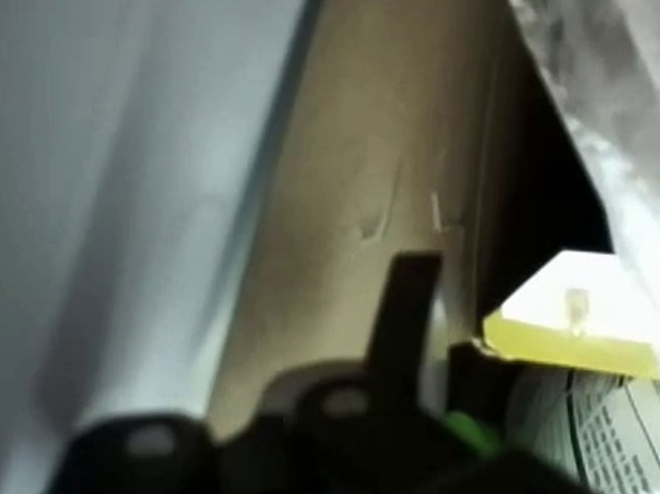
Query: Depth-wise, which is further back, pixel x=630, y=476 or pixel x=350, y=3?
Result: Pixel x=630, y=476, I'd say.
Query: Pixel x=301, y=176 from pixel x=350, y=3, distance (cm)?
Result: 2.3 centimeters
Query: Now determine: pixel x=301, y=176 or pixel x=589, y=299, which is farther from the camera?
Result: Pixel x=589, y=299 is the farther one.
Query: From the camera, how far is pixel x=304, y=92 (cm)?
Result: Approximately 12.7 centimeters.
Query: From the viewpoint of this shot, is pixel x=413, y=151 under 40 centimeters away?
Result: yep
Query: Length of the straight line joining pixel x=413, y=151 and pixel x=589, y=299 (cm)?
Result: 6.4 centimeters or so.
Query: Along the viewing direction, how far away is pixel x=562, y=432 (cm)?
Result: Pixel x=562, y=432 sits about 27.0 centimeters away.
